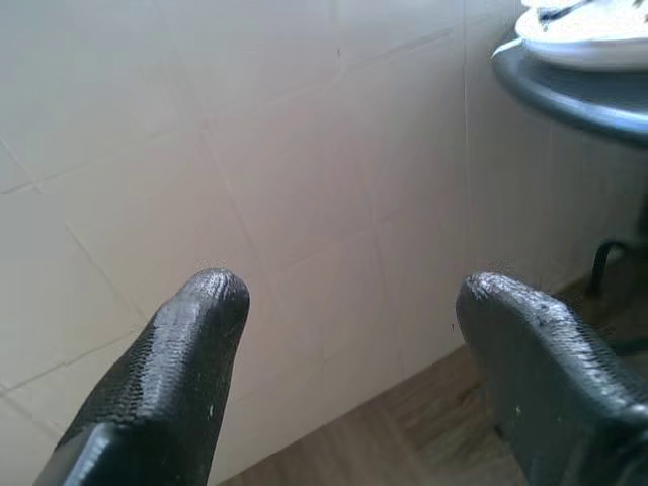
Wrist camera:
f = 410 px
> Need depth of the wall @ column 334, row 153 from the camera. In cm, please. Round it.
Somewhere near 59 cm.
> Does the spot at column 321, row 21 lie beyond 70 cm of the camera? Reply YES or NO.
NO.
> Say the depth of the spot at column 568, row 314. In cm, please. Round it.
The depth is 7 cm.
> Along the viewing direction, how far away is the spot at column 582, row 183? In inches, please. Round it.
It's about 34 in away.
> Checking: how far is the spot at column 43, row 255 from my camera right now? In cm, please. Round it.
50 cm.
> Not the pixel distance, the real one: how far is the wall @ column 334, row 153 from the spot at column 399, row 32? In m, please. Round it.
Estimated: 0.18 m.
